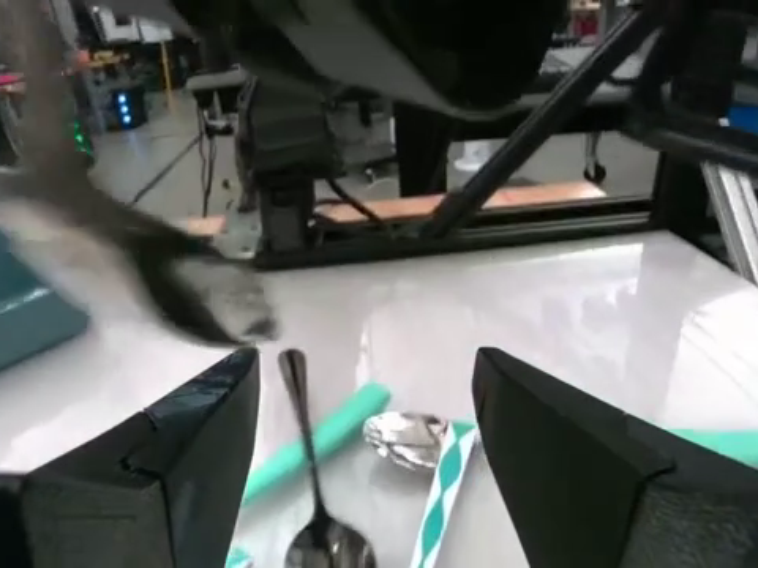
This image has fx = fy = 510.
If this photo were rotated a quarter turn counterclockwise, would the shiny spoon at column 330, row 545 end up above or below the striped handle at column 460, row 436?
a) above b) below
b)
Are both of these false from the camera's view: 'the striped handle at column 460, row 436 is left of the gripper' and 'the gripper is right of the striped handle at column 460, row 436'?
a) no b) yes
b)
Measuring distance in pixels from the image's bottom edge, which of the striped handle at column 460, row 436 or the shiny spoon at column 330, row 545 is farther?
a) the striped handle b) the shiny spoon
a)
